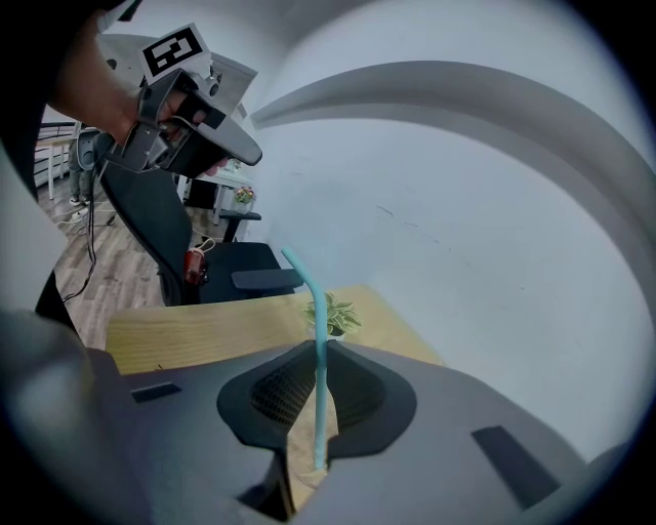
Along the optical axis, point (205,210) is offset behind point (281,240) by 101.3 centimetres.
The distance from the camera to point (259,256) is 90.4 centimetres.
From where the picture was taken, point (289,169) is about 92.0 centimetres away.
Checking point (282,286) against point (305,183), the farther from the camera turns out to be point (305,183).
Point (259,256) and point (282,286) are 51.2 centimetres apart.
